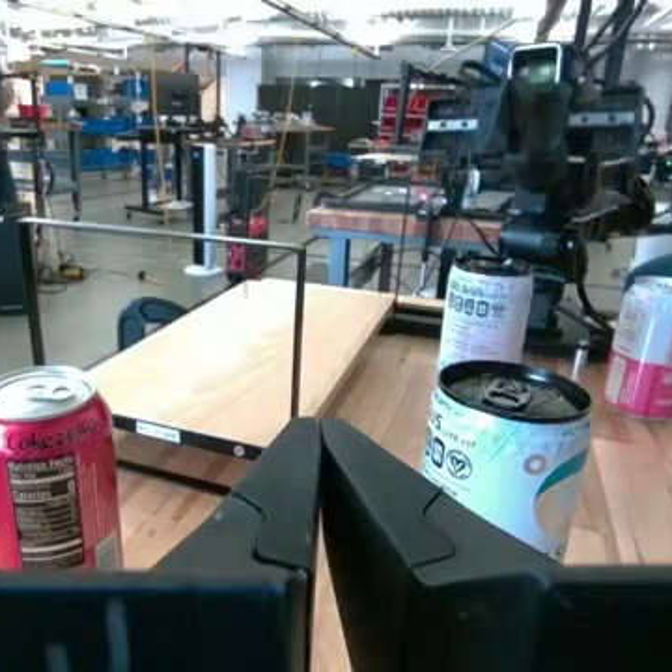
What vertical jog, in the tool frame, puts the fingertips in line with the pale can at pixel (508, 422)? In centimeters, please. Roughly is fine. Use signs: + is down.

+4

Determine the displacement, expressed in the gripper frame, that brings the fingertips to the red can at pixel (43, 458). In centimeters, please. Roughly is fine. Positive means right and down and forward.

(-11, +8, +13)

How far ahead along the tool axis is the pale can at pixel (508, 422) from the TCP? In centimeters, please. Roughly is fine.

9

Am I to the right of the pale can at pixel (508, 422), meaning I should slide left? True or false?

false

